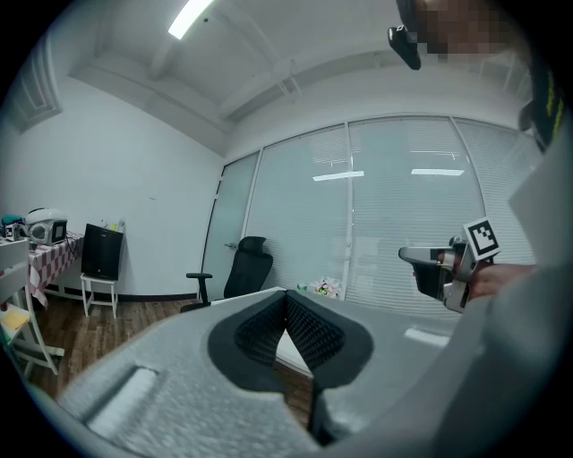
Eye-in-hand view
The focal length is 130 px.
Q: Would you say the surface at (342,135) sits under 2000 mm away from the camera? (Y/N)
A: Y
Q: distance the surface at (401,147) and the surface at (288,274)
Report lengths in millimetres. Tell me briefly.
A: Best guess: 1462 mm.
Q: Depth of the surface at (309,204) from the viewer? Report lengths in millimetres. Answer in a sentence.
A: I'd estimate 1176 mm.
